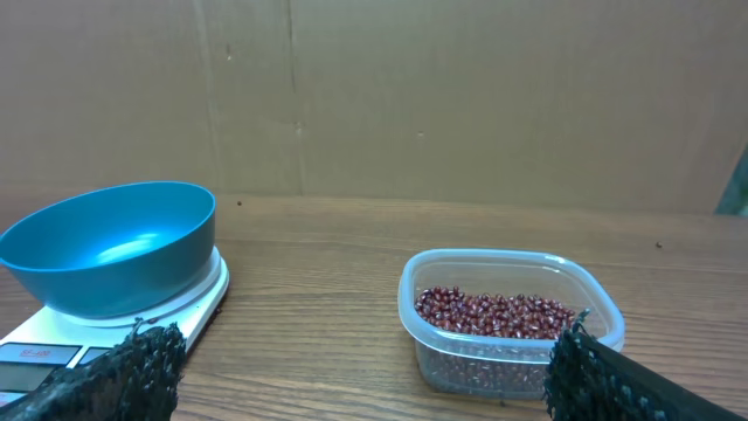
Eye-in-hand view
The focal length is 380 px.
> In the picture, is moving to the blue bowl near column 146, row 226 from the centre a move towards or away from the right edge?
Away from
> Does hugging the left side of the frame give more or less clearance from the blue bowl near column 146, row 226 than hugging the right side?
Less
